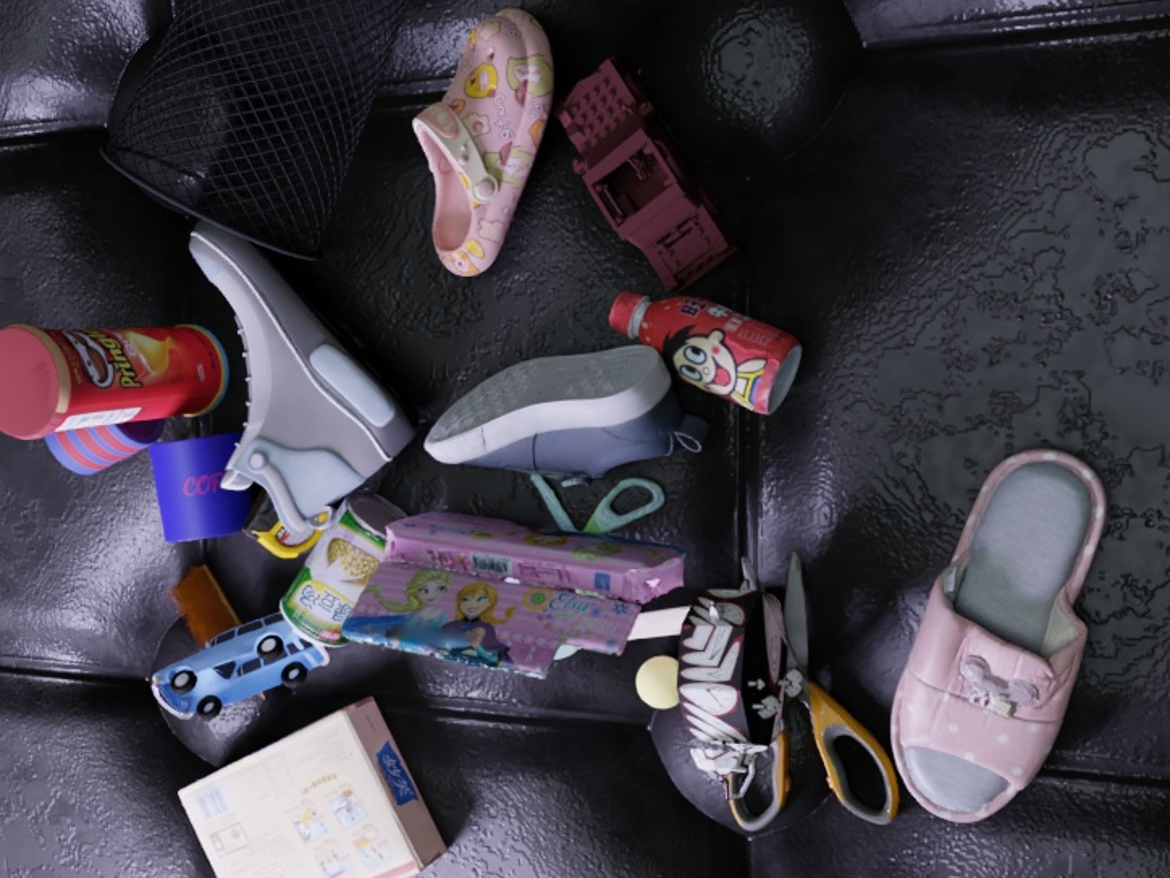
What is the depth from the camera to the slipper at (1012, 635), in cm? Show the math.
Edge pixels: (1066, 454), (939, 818)
Actual span parallel to the image plane ≈ 26.6 cm
Span in the image = √((1066 − 939)² + (818 − 454)²) = 386 px
Focal length ≈ 1480 px
Distance from the camera = focal length × actual span ÷ span in the image = 1480 × 26.6 ÷ 386 = 102.0 cm
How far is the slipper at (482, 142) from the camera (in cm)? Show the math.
Edge pixels: (531, 15), (438, 258)
Actual span parallel to the image plane ≈ 19.4 cm
Span in the image = √((531 − 438)² + (258 − 15)²) = 260 px
Distance from the camera = focal length × actual span ÷ span in the image = 1480 × 19.4 ÷ 260 = 110.4 cm
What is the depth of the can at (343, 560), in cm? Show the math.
Edge pixels: (374, 494), (306, 637)
Actual span parallel to the image plane ≈ 13.2 cm
Span in the image = √((374 − 306)² + (637 − 494)²) = 158 px
Distance from the camera = focal length × actual span ÷ span in the image = 1480 × 13.2 ÷ 158 = 123.6 cm
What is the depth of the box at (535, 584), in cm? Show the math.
Edge pixels: (385, 539), (682, 585)
Actual span parallel to the image plane ≈ 22.6 cm
Span in the image = √((682 − 385)² + (585 − 539)²) = 301 px
Distance from the camera = focal length × actual span ÷ span in the image = 1480 × 22.6 ÷ 301 = 111.1 cm
